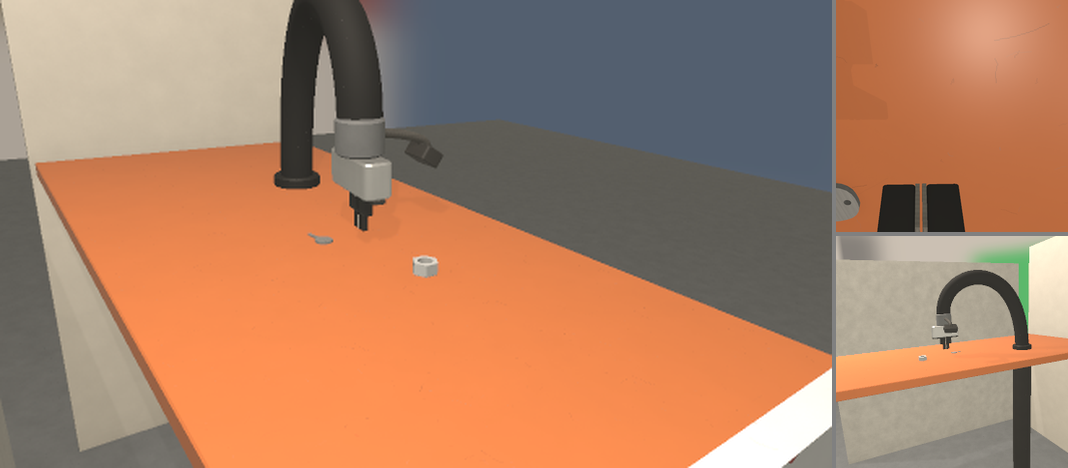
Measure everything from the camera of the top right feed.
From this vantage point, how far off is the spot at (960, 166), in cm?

16 cm

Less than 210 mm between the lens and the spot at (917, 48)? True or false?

True

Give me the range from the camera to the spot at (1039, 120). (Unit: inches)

6 in

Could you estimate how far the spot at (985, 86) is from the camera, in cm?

14 cm

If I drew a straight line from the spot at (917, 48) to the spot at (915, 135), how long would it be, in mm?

43 mm

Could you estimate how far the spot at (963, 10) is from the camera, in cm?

12 cm

